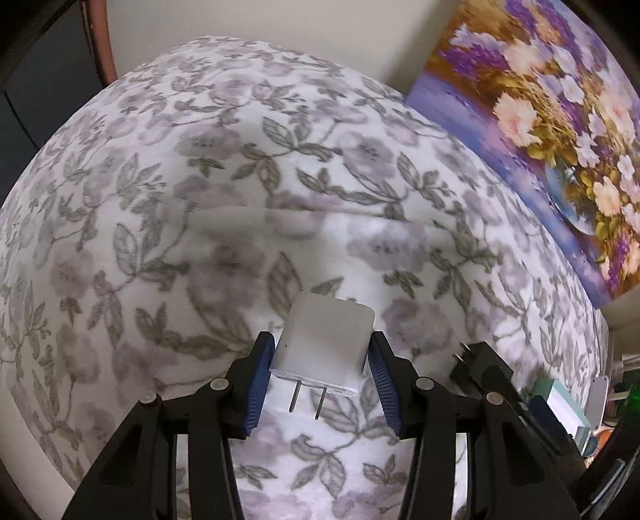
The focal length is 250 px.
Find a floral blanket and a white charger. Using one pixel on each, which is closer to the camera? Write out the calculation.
Floral blanket: at (236, 176), depth ≈ 19.9 cm
White charger: at (323, 343), depth ≈ 11.1 cm
Compare the depths: 11.1 < 19.9
Closer to the camera: white charger
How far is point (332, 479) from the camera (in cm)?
13.8
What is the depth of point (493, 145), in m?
0.255
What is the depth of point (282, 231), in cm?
18.4
